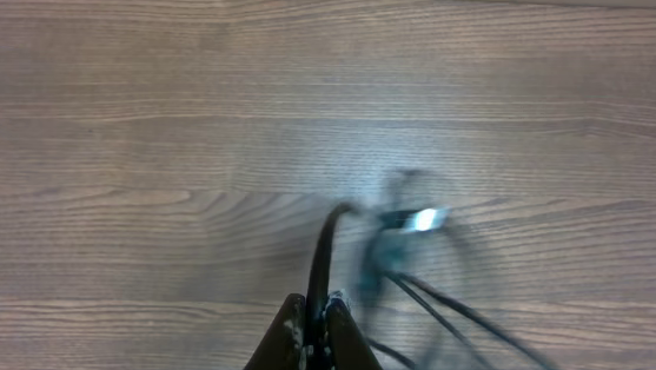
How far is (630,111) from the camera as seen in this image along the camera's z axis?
0.49m

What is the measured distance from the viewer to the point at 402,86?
473 millimetres

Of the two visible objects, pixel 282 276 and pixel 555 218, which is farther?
pixel 555 218

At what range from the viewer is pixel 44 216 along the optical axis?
0.42m

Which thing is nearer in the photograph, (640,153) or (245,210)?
(245,210)

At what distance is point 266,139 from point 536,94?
0.34m

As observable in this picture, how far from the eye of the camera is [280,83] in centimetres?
46.4

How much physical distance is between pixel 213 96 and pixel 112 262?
0.22 metres

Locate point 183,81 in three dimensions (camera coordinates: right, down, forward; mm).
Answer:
(-175, -124, 456)

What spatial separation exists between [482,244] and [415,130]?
0.514 feet

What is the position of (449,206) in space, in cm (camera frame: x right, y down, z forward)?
(14.4, 2.6, 45.6)

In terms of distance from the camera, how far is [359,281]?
43.7 cm

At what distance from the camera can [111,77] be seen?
1.479ft

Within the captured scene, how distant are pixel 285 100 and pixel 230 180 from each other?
11.7 centimetres

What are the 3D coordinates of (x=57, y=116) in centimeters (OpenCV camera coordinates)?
(-31.9, -8.1, 44.0)

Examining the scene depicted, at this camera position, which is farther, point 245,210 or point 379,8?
point 379,8

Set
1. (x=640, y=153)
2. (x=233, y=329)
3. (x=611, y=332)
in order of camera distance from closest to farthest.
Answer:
(x=233, y=329) → (x=611, y=332) → (x=640, y=153)

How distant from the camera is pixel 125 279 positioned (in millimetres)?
420

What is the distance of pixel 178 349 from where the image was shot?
41.4cm

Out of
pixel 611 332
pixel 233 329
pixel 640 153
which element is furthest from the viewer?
pixel 640 153

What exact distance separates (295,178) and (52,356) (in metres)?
0.33

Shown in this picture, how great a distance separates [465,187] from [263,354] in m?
0.43

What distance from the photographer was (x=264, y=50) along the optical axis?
468mm
